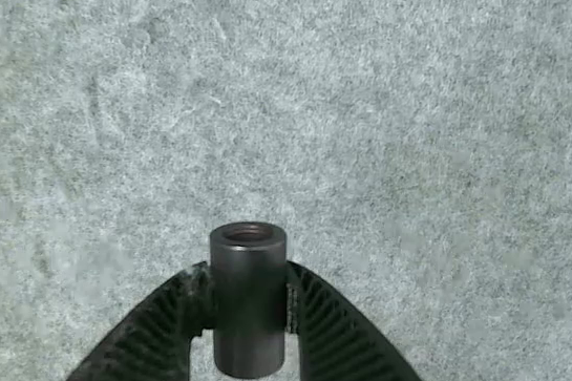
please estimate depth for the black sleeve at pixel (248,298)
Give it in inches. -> 4.9
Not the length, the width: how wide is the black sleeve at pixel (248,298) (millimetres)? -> 18
